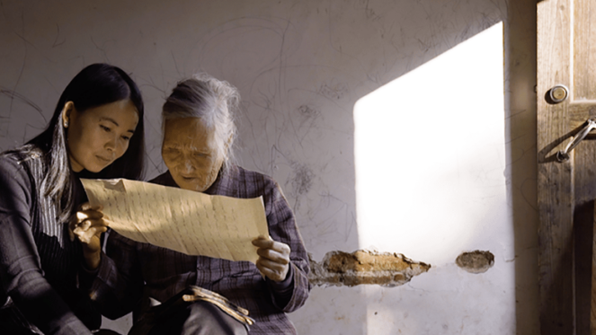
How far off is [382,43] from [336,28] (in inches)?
7.9

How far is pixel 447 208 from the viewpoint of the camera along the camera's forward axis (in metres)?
2.50

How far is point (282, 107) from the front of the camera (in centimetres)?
245

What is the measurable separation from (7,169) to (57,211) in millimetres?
169

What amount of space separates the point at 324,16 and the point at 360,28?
0.52 ft

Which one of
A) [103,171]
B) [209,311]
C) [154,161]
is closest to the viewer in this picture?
[209,311]

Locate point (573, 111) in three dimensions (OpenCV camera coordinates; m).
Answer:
(1.10, -0.22, 2.43)

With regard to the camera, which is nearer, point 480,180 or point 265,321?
point 265,321

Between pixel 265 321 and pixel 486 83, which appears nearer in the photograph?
pixel 265 321

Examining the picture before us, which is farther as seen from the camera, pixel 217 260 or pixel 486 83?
pixel 486 83

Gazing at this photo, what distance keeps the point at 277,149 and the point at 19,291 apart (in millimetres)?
1333

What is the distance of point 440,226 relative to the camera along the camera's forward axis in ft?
8.19

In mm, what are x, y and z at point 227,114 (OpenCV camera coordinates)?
(-213, -161, 1775)

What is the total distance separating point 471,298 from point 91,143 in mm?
1698

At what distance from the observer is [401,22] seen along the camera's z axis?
8.14 feet

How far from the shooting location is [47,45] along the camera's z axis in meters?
2.33

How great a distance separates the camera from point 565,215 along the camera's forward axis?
2453 millimetres

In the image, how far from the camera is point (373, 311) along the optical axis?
248cm

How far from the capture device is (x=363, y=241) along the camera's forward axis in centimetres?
248

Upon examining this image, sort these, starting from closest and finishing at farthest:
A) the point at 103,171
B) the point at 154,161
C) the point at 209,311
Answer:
1. the point at 209,311
2. the point at 103,171
3. the point at 154,161

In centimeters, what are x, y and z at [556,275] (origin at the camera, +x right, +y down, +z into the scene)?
(104, 44, 246)

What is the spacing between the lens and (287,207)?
5.75 feet

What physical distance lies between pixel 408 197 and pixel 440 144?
0.85ft
